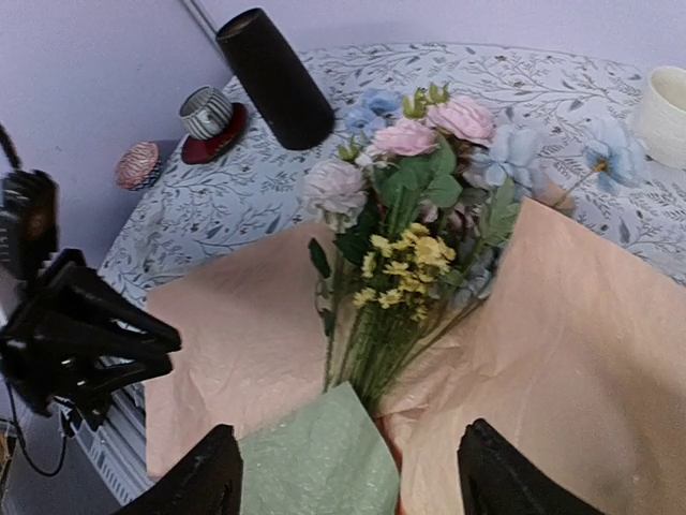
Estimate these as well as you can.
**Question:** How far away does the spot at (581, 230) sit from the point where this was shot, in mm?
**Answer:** about 168 mm

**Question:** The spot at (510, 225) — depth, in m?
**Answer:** about 0.275 m

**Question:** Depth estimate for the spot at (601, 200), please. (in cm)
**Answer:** about 32.7 cm

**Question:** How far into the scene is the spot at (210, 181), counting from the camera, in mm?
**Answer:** about 595 mm

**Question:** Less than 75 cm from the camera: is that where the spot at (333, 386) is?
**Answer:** yes

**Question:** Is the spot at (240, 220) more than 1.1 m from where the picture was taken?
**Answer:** no

